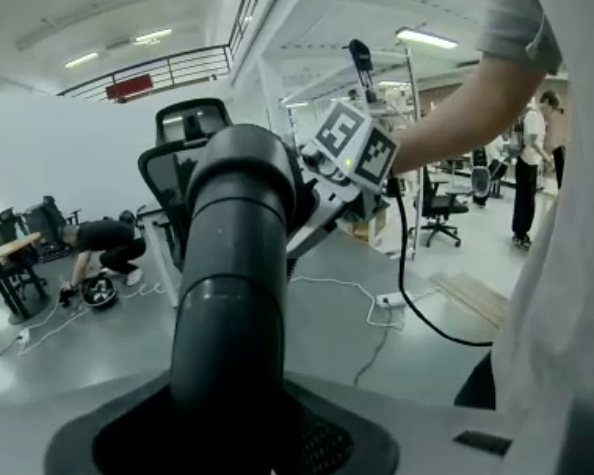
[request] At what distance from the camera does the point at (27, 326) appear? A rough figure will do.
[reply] around 118 centimetres
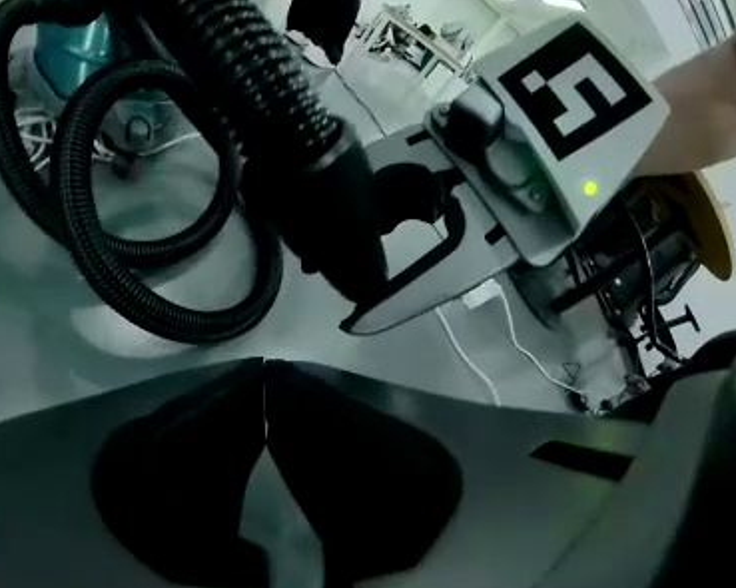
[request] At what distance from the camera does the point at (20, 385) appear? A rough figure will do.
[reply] around 20 centimetres
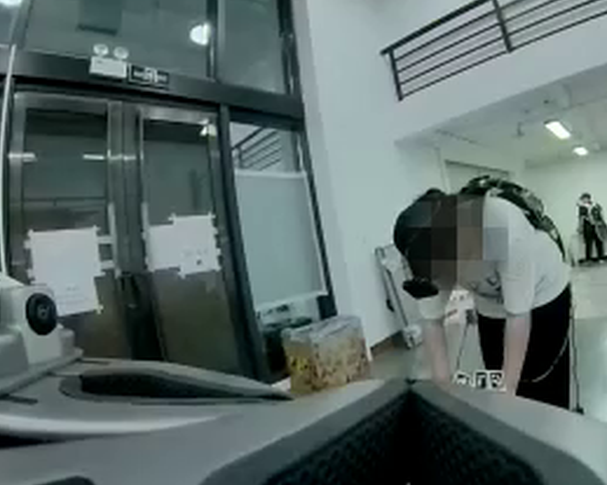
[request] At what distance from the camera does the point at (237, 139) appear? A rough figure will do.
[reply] around 344 centimetres
